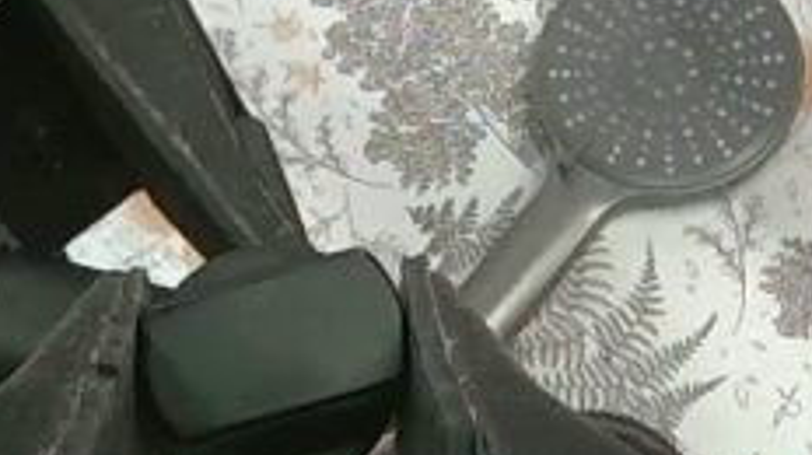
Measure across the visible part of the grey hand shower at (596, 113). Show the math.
Real span ≈ 9.9 cm
Opposite edges: (542, 31), (660, 209)
Span in the image = √((660 - 542)² + (209 - 31)²) = 214 px
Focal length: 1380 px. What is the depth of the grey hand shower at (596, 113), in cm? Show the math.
Distance = focal length × real span / span in the image = 1380 × 9.9 / 214 = 63.8 cm
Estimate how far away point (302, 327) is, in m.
0.126
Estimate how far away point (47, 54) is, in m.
0.232
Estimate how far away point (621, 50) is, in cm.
62.9
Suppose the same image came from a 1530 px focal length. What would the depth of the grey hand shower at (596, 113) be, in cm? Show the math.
Distance = focal length × real span / span in the image = 1530 × 9.9 / 214 = 70.8 cm
